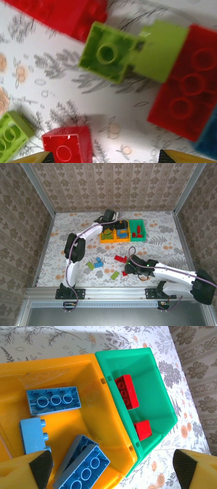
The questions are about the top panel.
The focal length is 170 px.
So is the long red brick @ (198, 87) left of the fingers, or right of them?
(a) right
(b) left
(a)
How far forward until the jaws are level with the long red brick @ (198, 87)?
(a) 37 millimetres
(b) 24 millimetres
(b)
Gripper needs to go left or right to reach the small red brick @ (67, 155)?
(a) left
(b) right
(a)
